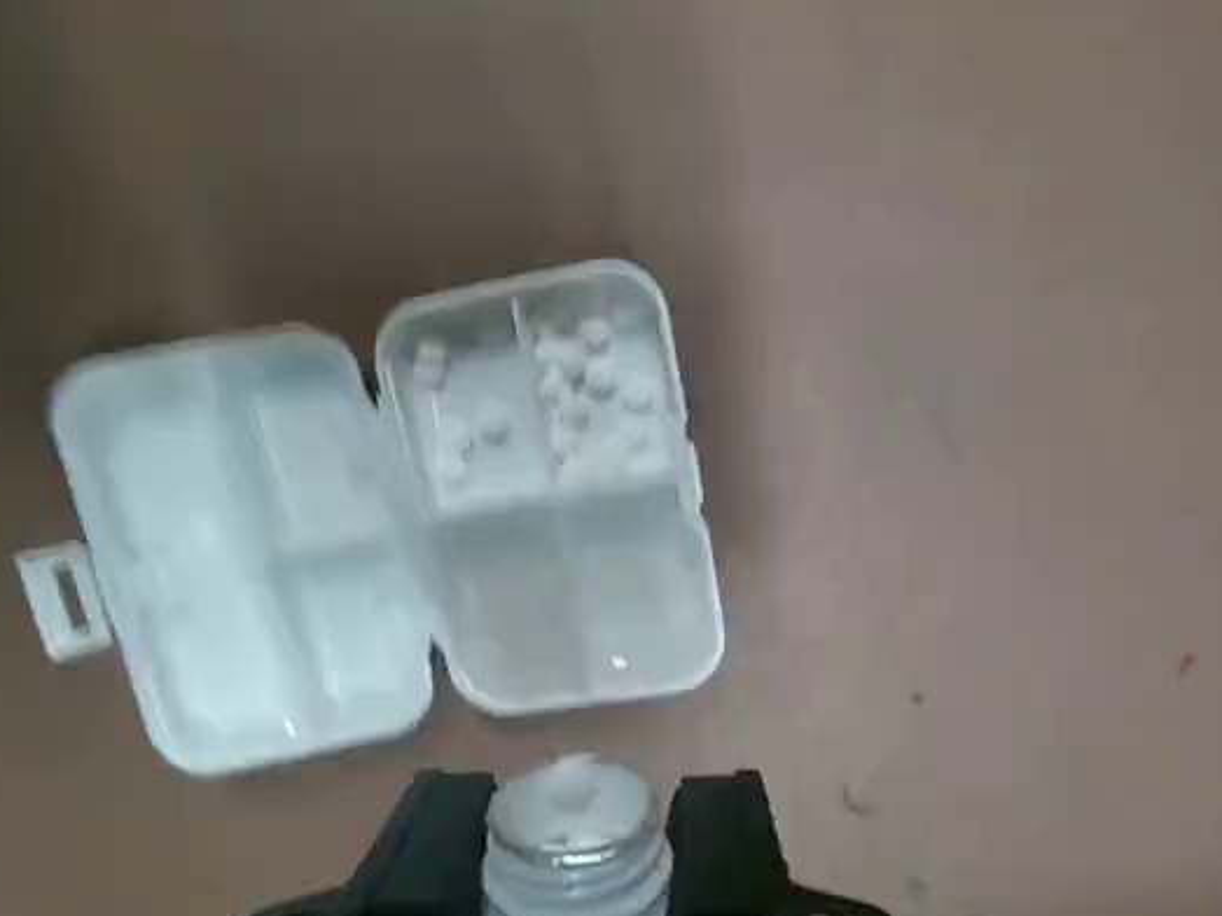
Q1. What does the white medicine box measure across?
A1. roughly 0.107 m

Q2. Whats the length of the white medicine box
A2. It comes to about 0.164 m.

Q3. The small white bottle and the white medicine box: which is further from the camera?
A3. The white medicine box is further away.

